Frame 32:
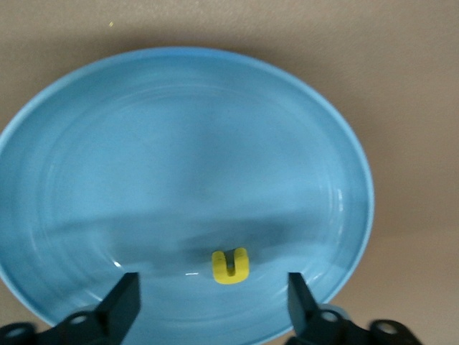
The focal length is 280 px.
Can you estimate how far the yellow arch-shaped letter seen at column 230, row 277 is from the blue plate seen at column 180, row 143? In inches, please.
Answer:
The actual distance between the blue plate seen at column 180, row 143 and the yellow arch-shaped letter seen at column 230, row 277 is close to 3.6 inches.
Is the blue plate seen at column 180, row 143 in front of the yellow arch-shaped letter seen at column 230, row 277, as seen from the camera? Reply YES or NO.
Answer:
YES
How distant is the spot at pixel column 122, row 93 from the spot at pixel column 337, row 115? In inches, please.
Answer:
The estimated distance from the spot at pixel column 122, row 93 to the spot at pixel column 337, row 115 is 3.7 inches.
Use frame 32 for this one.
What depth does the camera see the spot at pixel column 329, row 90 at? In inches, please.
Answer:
From the lens, the spot at pixel column 329, row 90 is about 5.6 inches away.
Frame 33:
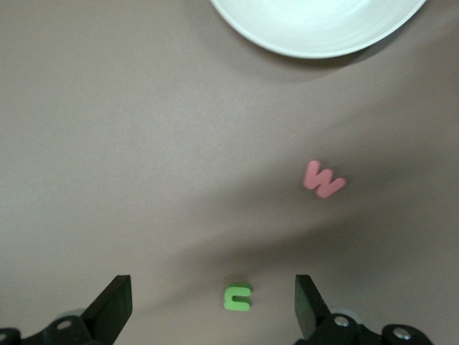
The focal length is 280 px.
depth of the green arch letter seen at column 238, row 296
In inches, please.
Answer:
Along the camera's viewing axis, the green arch letter seen at column 238, row 296 is 10.4 inches out.
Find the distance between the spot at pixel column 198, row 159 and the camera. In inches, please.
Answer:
In this image, the depth of the spot at pixel column 198, row 159 is roughly 10.0 inches.
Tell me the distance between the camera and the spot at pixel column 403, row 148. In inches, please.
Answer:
As far as I can tell, the spot at pixel column 403, row 148 is 9.6 inches from the camera.
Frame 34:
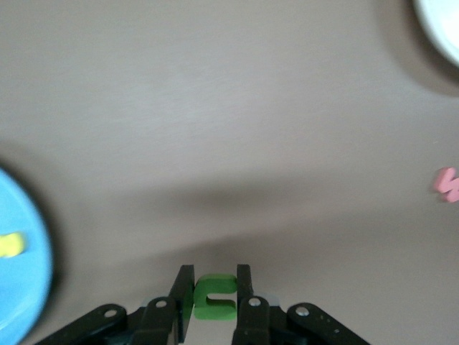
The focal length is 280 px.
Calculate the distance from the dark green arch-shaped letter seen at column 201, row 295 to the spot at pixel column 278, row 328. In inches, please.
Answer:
The Euclidean distance from the dark green arch-shaped letter seen at column 201, row 295 to the spot at pixel column 278, row 328 measures 2.0 inches.
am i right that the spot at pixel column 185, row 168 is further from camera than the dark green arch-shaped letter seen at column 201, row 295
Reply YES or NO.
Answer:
YES
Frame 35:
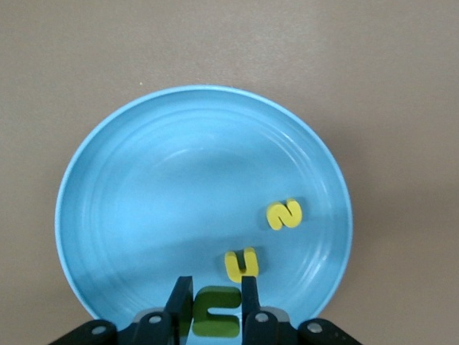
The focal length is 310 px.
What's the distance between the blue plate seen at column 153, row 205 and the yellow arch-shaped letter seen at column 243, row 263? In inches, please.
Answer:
From the blue plate seen at column 153, row 205 to the yellow arch-shaped letter seen at column 243, row 263 it is 3.1 inches.
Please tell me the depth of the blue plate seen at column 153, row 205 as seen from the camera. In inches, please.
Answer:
The photo places the blue plate seen at column 153, row 205 at a depth of 8.6 inches.
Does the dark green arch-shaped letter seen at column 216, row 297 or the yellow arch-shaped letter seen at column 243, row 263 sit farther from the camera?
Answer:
Comparing how far the dark green arch-shaped letter seen at column 216, row 297 and the yellow arch-shaped letter seen at column 243, row 263 are from the camera, the farther is the yellow arch-shaped letter.
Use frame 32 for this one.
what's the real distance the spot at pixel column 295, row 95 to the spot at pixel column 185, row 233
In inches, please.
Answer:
Measured in 3D, the distance from the spot at pixel column 295, row 95 to the spot at pixel column 185, row 233 is 3.9 inches.
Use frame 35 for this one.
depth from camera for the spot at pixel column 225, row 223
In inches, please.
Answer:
As far as I can tell, the spot at pixel column 225, row 223 is 8.8 inches from the camera.
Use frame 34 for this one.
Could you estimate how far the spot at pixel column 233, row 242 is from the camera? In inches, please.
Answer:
From where the picture was taken, the spot at pixel column 233, row 242 is about 10.2 inches away.
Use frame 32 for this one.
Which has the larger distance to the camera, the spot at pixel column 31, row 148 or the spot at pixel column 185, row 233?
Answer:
Checking the spot at pixel column 31, row 148 against the spot at pixel column 185, row 233, the farther from the camera turns out to be the spot at pixel column 185, row 233.
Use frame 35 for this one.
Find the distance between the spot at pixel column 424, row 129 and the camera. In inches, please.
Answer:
Seen from the camera, the spot at pixel column 424, row 129 lies at a depth of 8.6 inches.
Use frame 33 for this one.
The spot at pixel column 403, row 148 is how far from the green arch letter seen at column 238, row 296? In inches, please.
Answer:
The straight-line distance between the green arch letter seen at column 238, row 296 and the spot at pixel column 403, row 148 is 8.0 inches.
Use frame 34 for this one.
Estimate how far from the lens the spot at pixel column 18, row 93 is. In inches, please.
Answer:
The photo places the spot at pixel column 18, row 93 at a depth of 9.0 inches.
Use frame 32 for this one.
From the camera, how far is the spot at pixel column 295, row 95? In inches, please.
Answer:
Looking through the camera, the spot at pixel column 295, row 95 is about 4.8 inches away.
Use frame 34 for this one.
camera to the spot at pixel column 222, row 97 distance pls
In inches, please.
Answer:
The camera is separated from the spot at pixel column 222, row 97 by 9.7 inches.
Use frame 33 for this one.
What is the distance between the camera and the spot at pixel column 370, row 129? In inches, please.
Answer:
The spot at pixel column 370, row 129 has a depth from the camera of 9.6 inches.
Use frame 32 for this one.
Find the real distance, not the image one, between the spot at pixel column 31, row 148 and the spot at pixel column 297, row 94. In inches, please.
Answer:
The actual distance between the spot at pixel column 31, row 148 and the spot at pixel column 297, row 94 is close to 4.7 inches.
